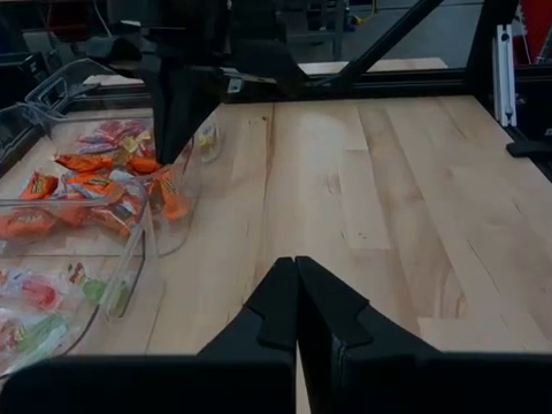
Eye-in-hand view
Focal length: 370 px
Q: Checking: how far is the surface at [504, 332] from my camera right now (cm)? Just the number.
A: 30.5
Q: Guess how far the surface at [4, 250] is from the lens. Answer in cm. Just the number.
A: 39.7
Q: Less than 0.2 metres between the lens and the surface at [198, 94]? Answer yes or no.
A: no
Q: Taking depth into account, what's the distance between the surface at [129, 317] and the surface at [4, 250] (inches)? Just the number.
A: 7.7
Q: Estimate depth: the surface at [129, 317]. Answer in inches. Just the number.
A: 12.8
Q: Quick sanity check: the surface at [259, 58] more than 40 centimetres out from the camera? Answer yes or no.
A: no
